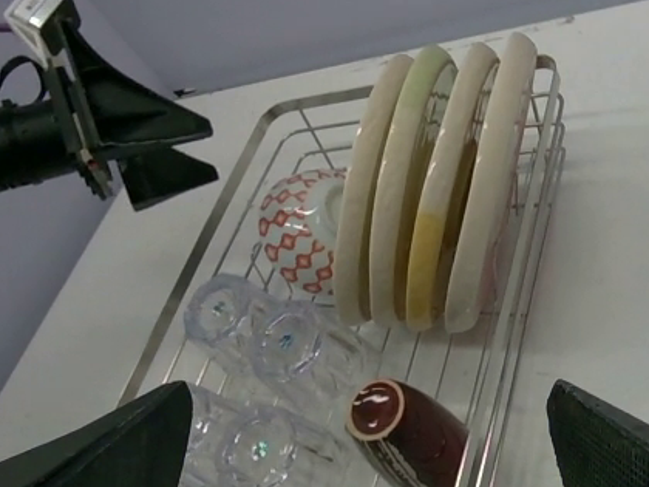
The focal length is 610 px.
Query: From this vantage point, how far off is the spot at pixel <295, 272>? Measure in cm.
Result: 51.2
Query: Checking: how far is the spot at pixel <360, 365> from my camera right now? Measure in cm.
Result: 45.5
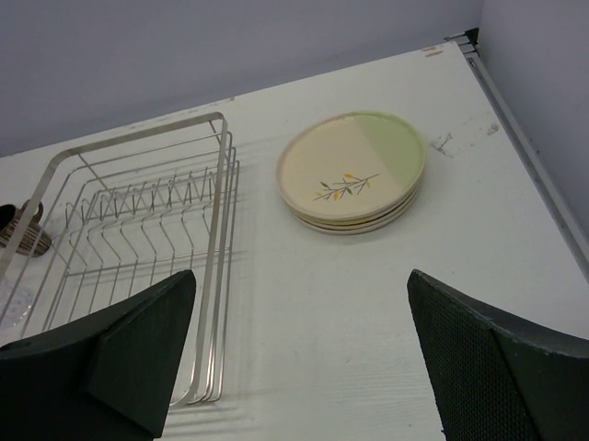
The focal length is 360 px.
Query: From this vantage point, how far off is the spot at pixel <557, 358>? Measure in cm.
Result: 6.1
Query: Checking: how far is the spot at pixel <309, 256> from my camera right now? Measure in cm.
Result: 48.7
